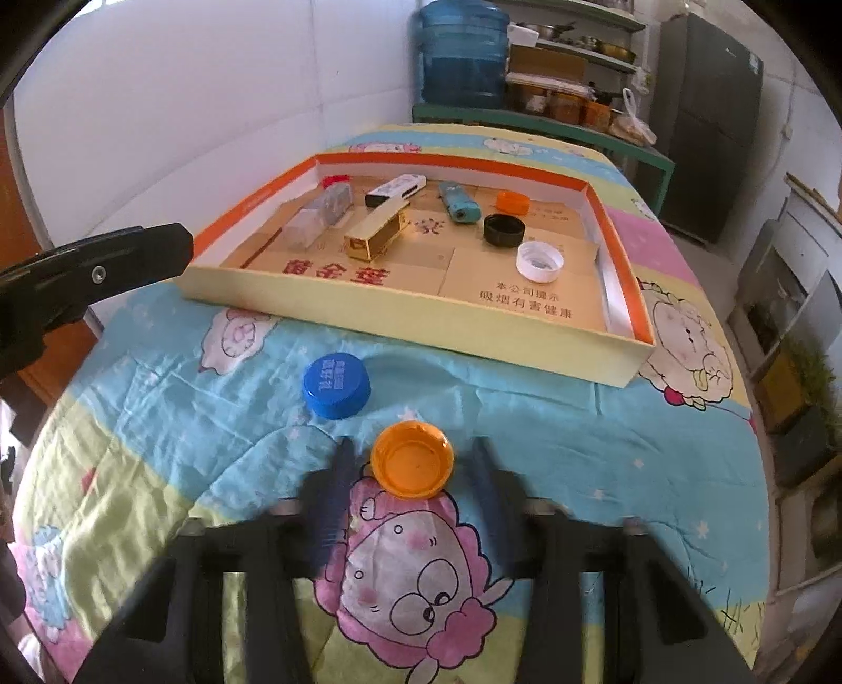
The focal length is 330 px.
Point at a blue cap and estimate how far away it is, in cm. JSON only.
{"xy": [336, 385], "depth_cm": 13.4}
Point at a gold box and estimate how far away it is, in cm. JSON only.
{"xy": [376, 234], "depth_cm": 20.2}
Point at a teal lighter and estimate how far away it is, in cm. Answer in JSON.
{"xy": [458, 203], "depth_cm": 23.1}
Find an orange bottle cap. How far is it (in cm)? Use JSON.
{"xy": [411, 460], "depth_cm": 11.9}
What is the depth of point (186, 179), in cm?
23.6
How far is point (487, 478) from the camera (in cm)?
9.5
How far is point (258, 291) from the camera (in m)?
0.17
